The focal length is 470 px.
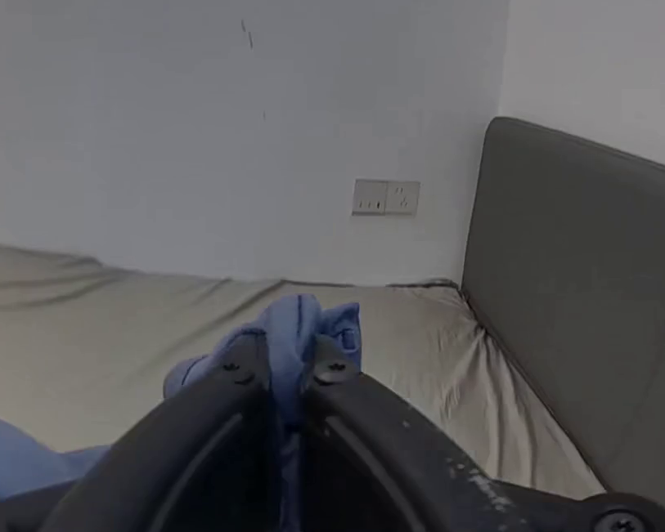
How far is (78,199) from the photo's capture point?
1141 mm

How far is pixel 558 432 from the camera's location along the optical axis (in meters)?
0.801

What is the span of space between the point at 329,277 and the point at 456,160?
0.473m

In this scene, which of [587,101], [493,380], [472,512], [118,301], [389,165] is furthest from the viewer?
[389,165]

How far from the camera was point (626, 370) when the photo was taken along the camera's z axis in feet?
2.067

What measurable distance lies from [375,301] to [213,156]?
571mm

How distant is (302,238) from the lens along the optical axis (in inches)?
49.37

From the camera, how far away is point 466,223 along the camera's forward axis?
1.284 metres

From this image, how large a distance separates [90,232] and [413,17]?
3.447 ft

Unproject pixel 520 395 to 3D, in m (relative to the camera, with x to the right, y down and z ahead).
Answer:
(0.384, 0.283, 0.912)

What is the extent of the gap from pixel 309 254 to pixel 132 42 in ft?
2.400

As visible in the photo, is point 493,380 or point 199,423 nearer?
point 199,423

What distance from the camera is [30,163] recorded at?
1.082 metres

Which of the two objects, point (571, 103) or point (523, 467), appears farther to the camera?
point (571, 103)

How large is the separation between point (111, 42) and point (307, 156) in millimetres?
589

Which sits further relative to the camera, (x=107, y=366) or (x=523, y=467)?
(x=107, y=366)

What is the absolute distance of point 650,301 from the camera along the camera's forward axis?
586mm

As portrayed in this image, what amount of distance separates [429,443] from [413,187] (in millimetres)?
1191

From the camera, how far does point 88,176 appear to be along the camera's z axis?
1118mm

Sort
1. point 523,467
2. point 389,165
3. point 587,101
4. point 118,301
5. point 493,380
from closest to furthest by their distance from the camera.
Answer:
point 523,467 < point 587,101 < point 493,380 < point 118,301 < point 389,165

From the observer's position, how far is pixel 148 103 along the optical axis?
3.451 feet

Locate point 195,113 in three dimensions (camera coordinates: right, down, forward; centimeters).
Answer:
(-34.5, -37.3, 107.8)

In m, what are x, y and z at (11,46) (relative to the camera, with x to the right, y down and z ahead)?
(-0.864, -0.534, 0.936)
